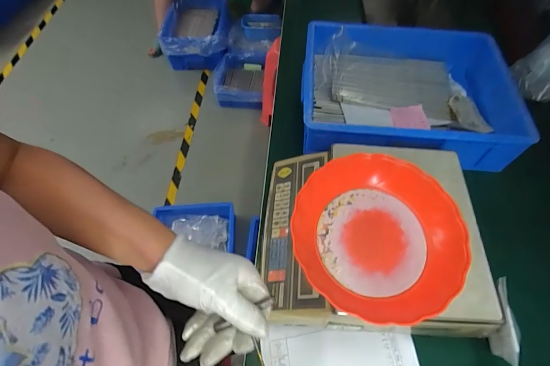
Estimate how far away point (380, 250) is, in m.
0.396
